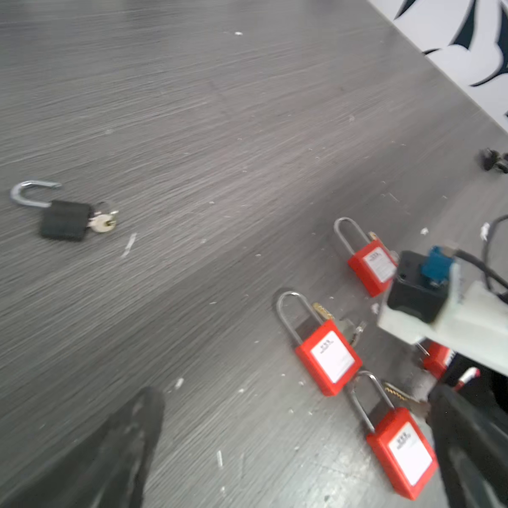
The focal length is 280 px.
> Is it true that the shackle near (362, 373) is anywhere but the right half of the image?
no
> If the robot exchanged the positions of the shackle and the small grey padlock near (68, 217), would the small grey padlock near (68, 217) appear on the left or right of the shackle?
right
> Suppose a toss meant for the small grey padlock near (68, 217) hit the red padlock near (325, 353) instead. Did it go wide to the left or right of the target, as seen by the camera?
right
